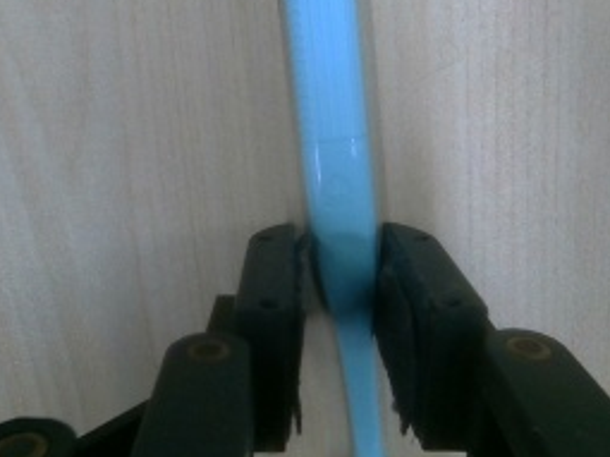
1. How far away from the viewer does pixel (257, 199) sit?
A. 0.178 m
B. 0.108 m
B
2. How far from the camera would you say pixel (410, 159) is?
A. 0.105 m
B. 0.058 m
A
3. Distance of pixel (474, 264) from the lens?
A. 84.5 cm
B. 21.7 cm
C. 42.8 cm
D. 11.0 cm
D
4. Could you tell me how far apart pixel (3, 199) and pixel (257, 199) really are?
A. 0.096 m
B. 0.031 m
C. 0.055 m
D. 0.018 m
C
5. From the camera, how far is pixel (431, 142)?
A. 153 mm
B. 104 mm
B
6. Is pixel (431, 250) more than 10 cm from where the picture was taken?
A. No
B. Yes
A
